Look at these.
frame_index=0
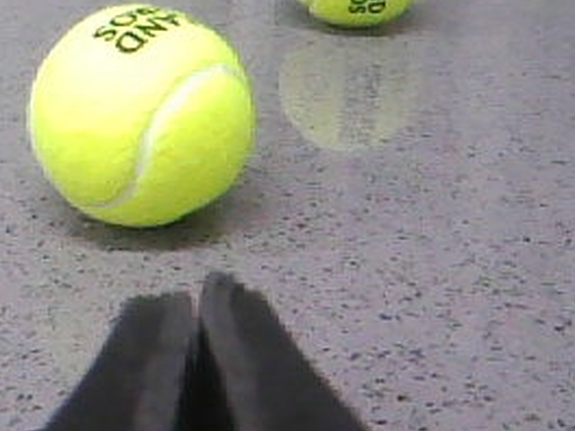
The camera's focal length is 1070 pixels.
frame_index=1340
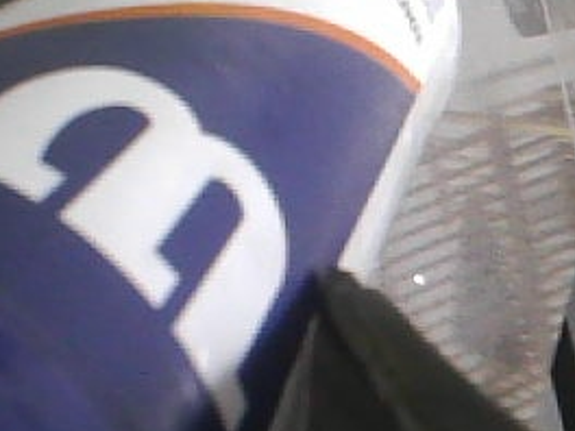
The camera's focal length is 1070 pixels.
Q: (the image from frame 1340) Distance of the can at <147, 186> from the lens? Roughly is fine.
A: Around 10 cm.
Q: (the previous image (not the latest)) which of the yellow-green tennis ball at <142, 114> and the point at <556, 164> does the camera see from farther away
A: That's the point at <556, 164>.
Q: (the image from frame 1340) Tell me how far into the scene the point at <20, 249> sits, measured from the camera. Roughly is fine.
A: The point at <20, 249> sits about 8 cm away.
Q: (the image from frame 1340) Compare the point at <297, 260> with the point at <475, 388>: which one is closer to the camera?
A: The point at <475, 388> is closer to the camera.
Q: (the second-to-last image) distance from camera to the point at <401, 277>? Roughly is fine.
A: Roughly 32 cm.
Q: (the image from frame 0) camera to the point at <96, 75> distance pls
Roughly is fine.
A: 30 cm from the camera.
